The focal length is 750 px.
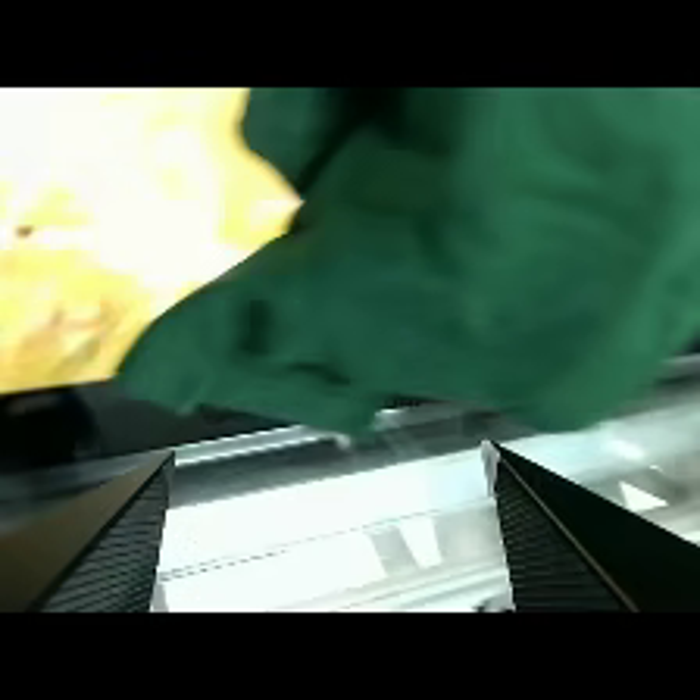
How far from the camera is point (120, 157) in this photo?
13.37 inches

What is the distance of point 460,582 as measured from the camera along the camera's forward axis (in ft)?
1.56

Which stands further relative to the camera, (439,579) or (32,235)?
(439,579)

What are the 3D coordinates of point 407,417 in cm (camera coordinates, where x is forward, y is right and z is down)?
(45.3, 5.0, 3.4)

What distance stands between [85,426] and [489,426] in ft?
0.80

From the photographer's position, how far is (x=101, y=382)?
381 millimetres

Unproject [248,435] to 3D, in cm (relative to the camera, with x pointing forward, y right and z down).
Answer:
(42.3, -4.3, 4.2)

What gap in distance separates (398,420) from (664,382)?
0.20 metres

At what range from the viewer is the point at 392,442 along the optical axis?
1.499 feet

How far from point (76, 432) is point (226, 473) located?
0.09 meters

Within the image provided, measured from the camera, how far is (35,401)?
14.70 inches

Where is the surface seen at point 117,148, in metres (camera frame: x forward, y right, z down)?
(0.338, -0.093, -0.096)

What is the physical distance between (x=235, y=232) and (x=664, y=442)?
34.1 centimetres

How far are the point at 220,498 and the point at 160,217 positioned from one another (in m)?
0.17

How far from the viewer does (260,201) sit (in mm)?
373

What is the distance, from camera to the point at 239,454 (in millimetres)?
425

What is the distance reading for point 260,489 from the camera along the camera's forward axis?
441 millimetres

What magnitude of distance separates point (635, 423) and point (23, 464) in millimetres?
386

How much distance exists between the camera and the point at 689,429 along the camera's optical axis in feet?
1.74
